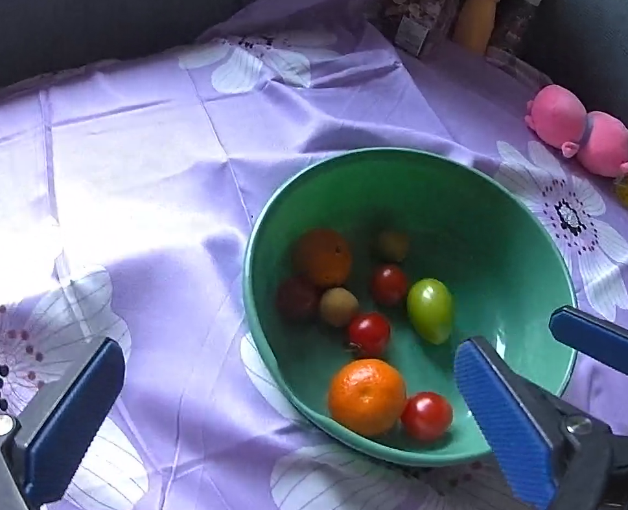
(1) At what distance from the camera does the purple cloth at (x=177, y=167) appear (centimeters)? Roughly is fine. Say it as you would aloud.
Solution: thirty-two centimetres
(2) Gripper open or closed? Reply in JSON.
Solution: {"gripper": "open"}
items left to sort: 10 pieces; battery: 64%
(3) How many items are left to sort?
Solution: 10 pieces
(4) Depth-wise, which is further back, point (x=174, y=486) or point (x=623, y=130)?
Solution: point (x=623, y=130)
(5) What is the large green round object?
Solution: It is a green bowl with fruit in it.
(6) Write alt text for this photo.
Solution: A robot gripper reaches towards a bowl of small fruits on a floral tablecloth.
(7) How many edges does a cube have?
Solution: A cube has 12 edges.
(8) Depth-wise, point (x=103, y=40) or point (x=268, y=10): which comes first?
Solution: point (x=103, y=40)
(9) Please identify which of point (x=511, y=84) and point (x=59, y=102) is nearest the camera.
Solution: point (x=59, y=102)
